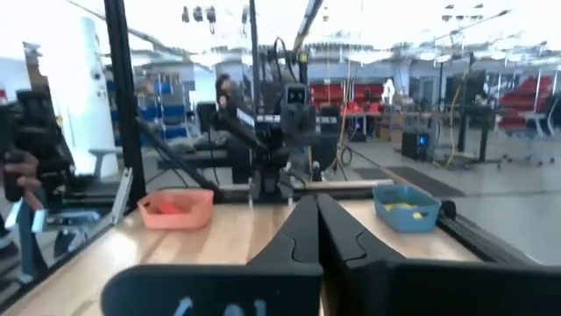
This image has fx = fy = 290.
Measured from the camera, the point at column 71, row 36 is 3673 mm away.
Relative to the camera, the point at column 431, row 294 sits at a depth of 36 mm.
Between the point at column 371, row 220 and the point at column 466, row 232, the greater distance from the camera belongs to the point at column 371, row 220.
